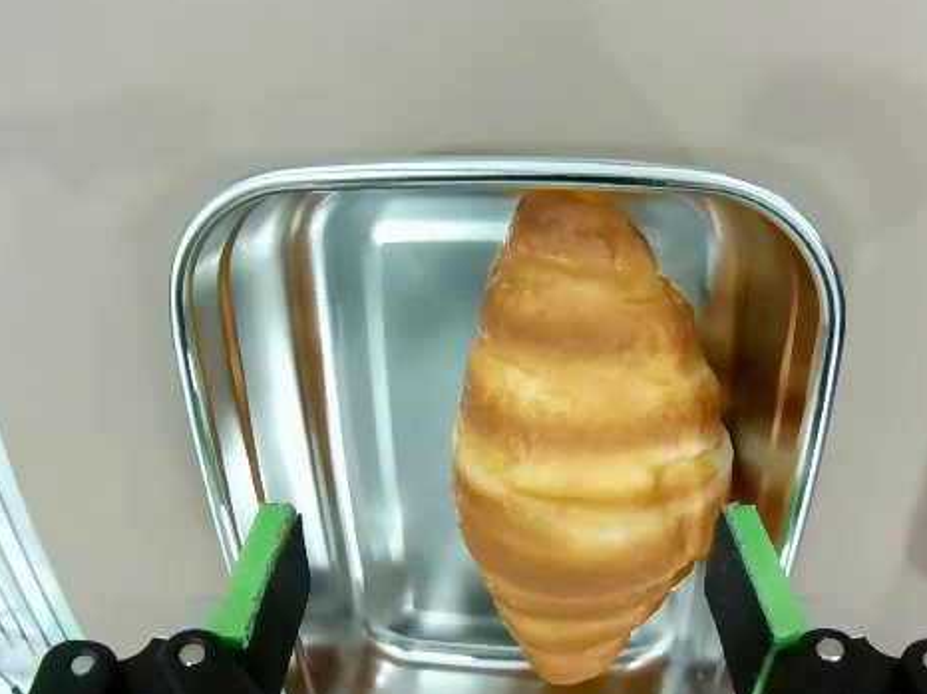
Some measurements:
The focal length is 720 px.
What width must the gripper clear to close on the bread? Answer: 64 millimeters
Where along the depth axis is the bread, counting from the camera? Answer: 149 millimeters
